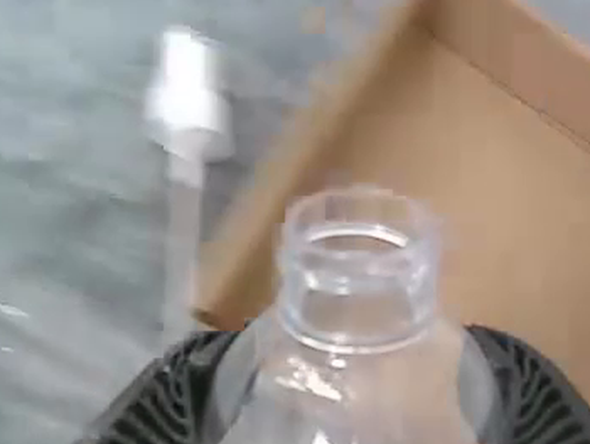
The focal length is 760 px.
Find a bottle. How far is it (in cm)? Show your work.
Position in the image: (354, 400)
Opposite edges: (206, 407), (498, 407)
Size in pixels = 498 − 206 = 292 px
Physical size ≈ 4.3 cm
Distance from the camera = focal length × physical size ÷ size in pixels = 760 × 4.3 ÷ 292 = 11.2 cm
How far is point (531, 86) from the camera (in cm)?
36.9
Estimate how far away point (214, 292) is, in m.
0.27
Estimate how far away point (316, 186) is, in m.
0.33
